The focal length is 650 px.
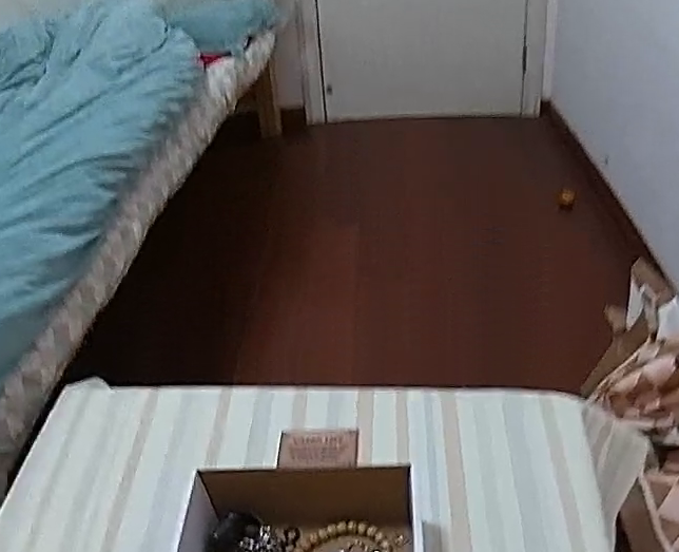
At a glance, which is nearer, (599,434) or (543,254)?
(599,434)

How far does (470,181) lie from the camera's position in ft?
6.786

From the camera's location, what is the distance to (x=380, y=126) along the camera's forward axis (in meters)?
2.536

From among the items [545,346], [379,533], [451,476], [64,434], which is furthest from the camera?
[545,346]

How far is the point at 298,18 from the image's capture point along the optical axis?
2.372 m

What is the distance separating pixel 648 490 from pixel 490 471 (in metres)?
0.388

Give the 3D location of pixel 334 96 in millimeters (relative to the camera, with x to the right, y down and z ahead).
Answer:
(-31, -726, 2563)

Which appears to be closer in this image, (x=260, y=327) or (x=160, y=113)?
(x=160, y=113)

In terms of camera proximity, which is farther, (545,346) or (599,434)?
(545,346)

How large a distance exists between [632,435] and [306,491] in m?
0.380

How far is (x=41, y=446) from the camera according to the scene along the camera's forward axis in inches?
24.71

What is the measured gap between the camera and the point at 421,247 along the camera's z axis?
1.738m

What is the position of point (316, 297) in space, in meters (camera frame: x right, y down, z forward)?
(-0.055, 0.051, 1.589)

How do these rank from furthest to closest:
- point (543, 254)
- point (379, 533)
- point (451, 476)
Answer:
point (543, 254)
point (451, 476)
point (379, 533)

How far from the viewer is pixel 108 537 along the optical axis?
52.5 centimetres

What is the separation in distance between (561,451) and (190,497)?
1.092 ft

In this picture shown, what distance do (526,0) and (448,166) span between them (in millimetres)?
780

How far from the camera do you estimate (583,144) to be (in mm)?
2073

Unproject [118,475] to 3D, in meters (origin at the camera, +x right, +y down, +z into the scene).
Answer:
(-0.219, 0.184, 0.586)

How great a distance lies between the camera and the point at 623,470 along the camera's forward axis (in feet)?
2.059

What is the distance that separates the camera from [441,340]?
140.7cm

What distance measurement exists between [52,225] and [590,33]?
170.9cm

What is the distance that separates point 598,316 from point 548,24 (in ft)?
4.657
